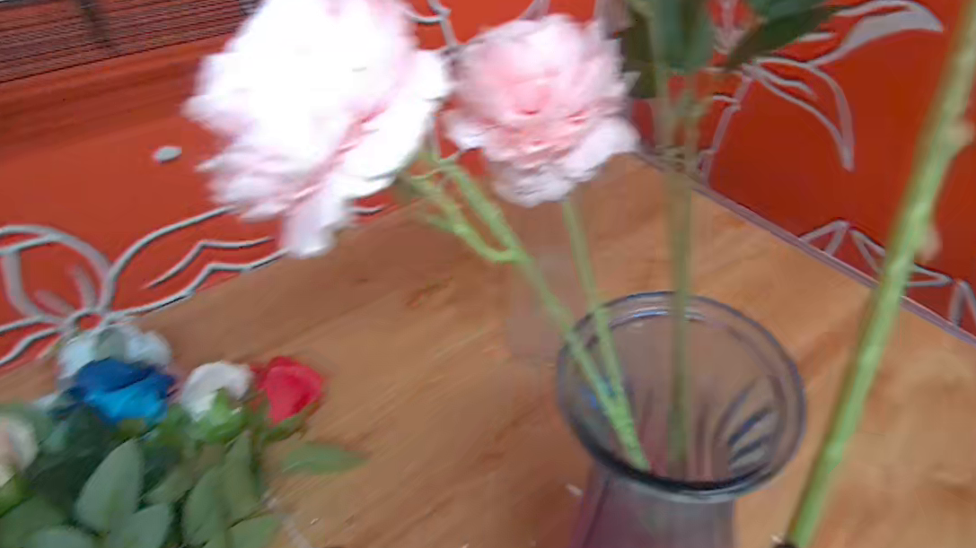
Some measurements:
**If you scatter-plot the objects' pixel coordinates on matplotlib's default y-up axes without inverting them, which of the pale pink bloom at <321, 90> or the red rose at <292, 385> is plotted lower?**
the pale pink bloom

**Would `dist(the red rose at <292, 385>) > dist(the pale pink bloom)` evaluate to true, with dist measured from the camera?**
yes

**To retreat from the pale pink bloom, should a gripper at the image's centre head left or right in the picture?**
right

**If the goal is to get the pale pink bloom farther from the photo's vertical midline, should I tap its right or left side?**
right

